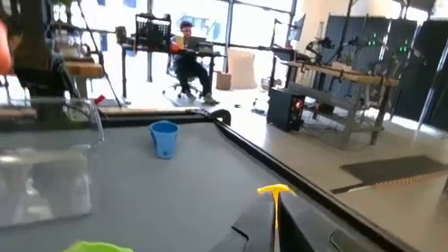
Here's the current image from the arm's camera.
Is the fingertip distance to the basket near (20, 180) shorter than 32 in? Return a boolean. true
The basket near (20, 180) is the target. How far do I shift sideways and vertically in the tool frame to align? left by 11.3 in; down by 3.5 in
